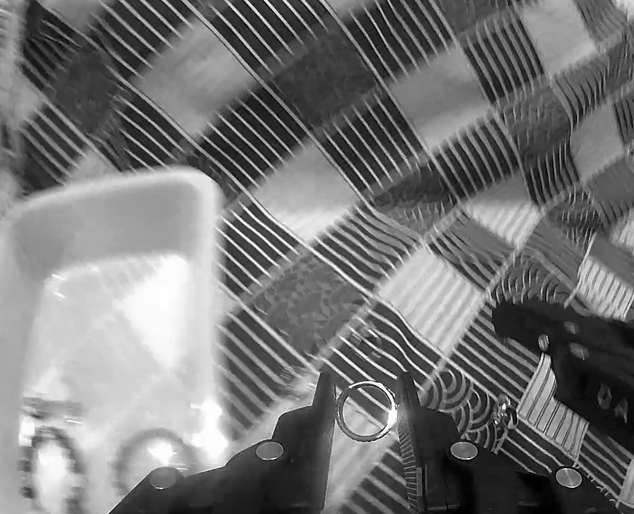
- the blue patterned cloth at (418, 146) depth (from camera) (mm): 298
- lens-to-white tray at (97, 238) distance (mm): 261
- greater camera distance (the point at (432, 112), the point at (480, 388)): point at (432, 112)
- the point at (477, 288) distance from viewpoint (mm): 285
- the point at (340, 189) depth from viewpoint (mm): 318
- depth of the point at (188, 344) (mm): 240
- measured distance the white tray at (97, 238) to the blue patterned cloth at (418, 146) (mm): 291
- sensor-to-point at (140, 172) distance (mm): 280
